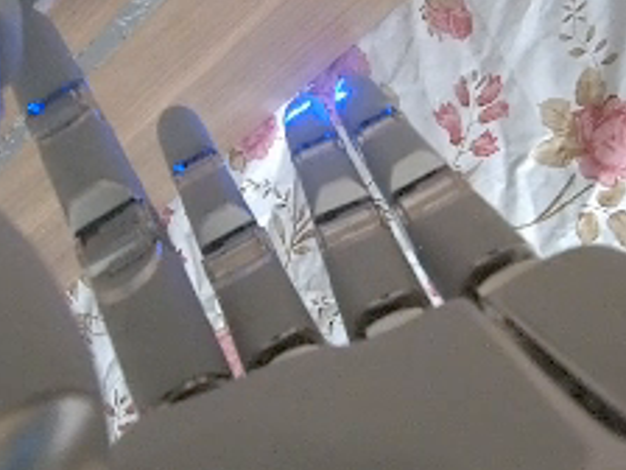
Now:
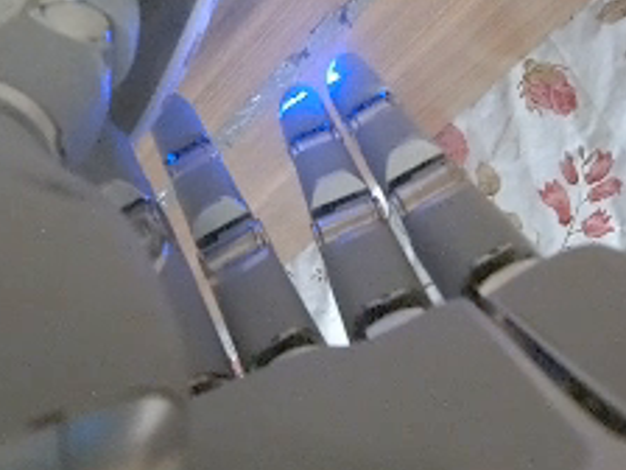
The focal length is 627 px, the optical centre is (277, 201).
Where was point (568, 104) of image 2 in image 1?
[465, 29]
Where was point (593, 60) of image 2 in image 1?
out of view
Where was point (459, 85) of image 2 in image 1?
[364, 3]
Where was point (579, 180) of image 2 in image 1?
[471, 102]
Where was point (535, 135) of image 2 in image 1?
[433, 58]
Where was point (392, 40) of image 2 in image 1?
out of view
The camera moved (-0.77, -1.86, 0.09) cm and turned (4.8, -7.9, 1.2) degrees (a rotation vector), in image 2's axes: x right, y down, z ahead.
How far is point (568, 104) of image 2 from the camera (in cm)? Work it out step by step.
Same point in image 1: (465, 29)
Lens distortion: small, but non-square pixels can throw off triangulation
Estimated depth ≈ 44.4 cm
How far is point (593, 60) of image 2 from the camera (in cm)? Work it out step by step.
Same point in image 1: out of view, so can't triangulate
Estimated depth ≈ 43.5 cm
